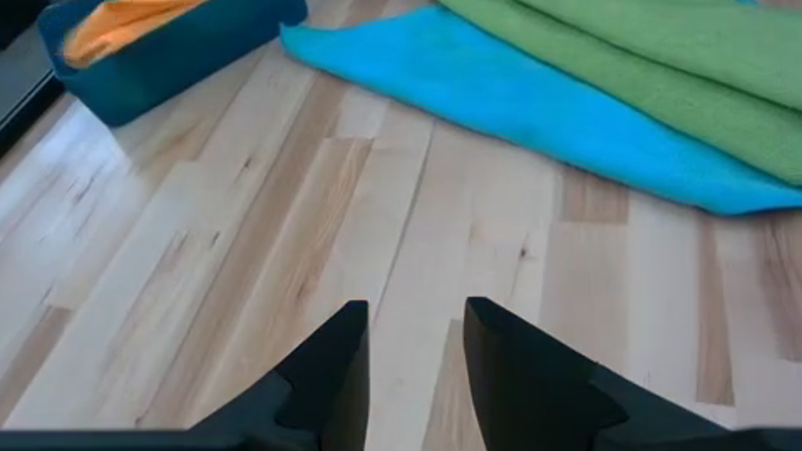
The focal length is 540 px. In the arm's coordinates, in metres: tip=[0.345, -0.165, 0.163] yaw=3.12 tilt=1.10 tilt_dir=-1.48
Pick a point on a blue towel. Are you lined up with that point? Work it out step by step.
Blue towel: at (526, 98)
Spot straight below the gripper: below the picture
Offset right in the picture ≈ 0.075 m
Offset up in the picture ≈ 0.273 m
Picture right, in the arm's axes = (cos(yaw), sin(yaw)) = (cos(3.12), sin(3.12)) = (-1.000, 0.022)
Picture up, in the arm's axes = (-sin(yaw), cos(yaw)) = (-0.022, -1.000)
Move = offset right · picture right + offset up · picture up = 0.075 · (-1.000, 0.022) + 0.273 · (-0.022, -1.000) = (-0.081, -0.271) m
Goal = tip + move = (0.345, -0.165) + (-0.081, -0.271) = (0.264, -0.436) m
Distance to move = √((-0.081)² + (-0.271)²) = 0.283 m
Lined up (within 0.02 m)? 0.283 ≥ 0.02, so no
